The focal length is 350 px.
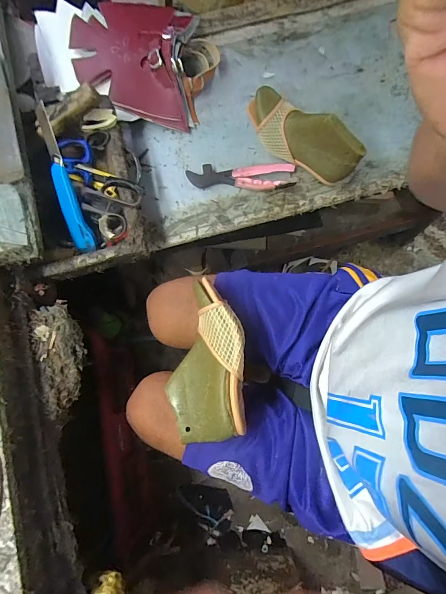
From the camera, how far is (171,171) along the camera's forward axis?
0.665m

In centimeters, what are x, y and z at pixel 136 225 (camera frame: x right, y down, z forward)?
(-13.5, -11.0, 53.9)

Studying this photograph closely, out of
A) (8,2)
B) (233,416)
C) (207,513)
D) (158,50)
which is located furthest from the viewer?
(8,2)

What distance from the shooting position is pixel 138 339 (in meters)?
1.060

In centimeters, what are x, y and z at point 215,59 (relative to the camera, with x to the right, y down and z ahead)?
(-1.6, -48.3, 71.7)

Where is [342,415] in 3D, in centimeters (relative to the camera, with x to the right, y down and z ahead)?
(14.0, 14.0, 40.6)

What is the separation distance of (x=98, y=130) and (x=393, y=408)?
0.593 meters

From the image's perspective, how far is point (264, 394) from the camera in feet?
1.764

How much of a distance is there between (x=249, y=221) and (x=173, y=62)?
31.9 cm

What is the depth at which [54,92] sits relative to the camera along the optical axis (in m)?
0.682

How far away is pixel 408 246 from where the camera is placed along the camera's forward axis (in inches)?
44.79

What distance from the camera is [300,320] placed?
20.06 inches

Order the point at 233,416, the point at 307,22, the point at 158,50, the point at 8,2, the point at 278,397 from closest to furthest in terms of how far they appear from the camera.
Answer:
the point at 233,416
the point at 278,397
the point at 158,50
the point at 307,22
the point at 8,2

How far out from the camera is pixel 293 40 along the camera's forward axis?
29.64 inches

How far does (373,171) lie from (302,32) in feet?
1.185

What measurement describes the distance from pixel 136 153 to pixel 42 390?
0.474 metres

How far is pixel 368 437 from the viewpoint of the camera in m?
0.359

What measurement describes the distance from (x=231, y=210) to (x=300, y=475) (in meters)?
0.446

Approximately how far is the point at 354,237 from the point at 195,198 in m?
0.528

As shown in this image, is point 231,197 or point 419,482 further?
point 231,197

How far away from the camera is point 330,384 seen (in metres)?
0.449

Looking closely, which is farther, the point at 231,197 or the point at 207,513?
the point at 207,513
